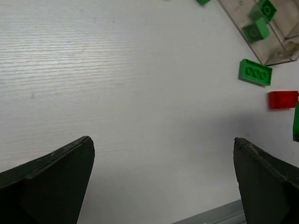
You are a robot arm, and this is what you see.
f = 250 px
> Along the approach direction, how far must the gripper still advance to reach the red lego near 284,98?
About 22.4 cm, forward only.
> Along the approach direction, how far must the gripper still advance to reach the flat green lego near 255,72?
About 24.4 cm, forward only.
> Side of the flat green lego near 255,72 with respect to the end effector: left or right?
Right, that's it.
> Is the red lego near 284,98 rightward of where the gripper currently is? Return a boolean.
True
